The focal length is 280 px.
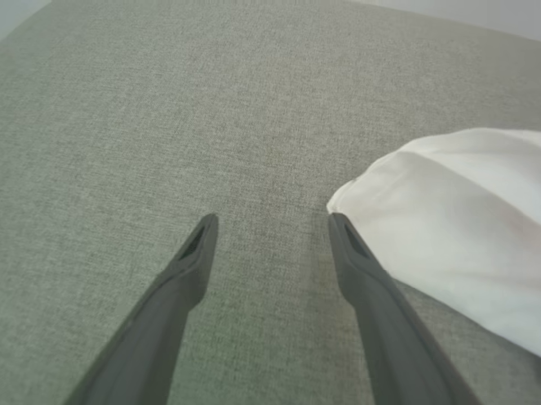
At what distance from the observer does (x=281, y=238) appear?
12.7 centimetres

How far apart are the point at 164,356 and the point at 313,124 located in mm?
139

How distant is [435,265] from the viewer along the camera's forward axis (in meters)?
0.116

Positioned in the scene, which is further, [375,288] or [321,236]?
[321,236]

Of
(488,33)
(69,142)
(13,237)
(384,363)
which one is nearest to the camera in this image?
(384,363)

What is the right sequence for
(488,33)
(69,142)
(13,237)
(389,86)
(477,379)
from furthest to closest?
(488,33) → (389,86) → (69,142) → (13,237) → (477,379)

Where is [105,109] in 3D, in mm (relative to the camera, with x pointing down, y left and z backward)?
(-57, 100, -166)

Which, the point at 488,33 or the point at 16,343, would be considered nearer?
the point at 16,343

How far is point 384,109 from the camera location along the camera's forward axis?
17.2 centimetres

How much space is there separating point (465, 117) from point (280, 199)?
0.135 m

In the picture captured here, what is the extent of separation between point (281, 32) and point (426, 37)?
12.5 cm

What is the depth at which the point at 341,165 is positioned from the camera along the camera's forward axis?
0.484 ft

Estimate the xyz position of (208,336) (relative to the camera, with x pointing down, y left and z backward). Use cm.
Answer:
(5.5, 2.5, -10.8)

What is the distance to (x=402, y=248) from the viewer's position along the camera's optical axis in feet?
0.392

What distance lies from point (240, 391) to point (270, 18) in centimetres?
26.4

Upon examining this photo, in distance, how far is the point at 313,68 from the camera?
0.192 meters

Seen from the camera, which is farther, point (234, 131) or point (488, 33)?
point (488, 33)

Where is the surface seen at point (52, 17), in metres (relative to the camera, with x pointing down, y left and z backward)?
(-0.161, 0.189, -0.231)

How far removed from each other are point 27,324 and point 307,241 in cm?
12.7

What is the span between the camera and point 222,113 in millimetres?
166

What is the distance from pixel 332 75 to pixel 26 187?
194 mm

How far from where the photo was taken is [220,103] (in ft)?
0.557

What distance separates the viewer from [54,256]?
0.401 feet
